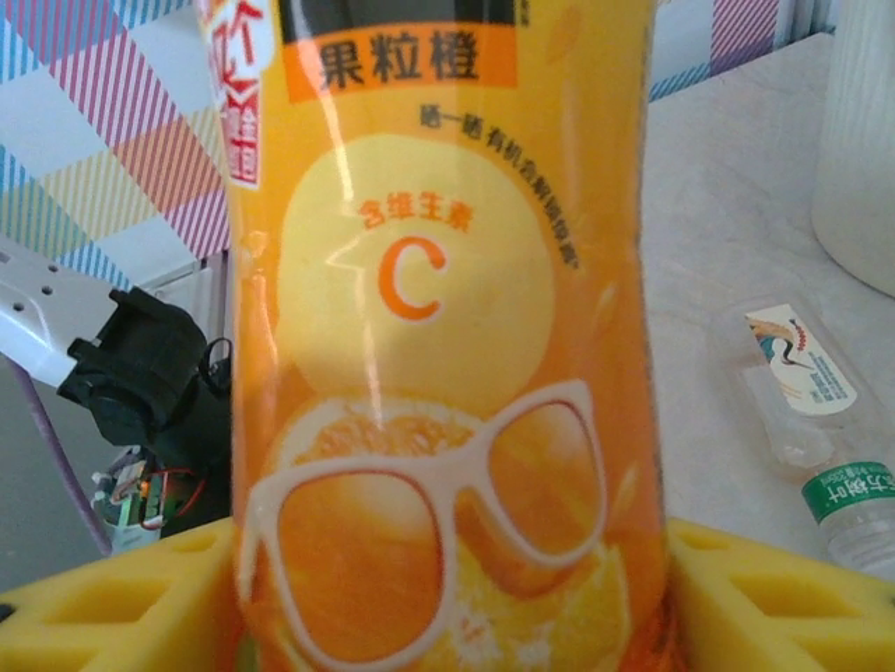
**To keep a tool well away from the orange bottle at (x=449, y=490), on which side of the white-labelled bottle at (x=825, y=433) should it wait, right or left in the image?**
Right

**If you faced the camera, which of your ears, right or left, would be farther from the white-labelled bottle at (x=825, y=433)?**
Right

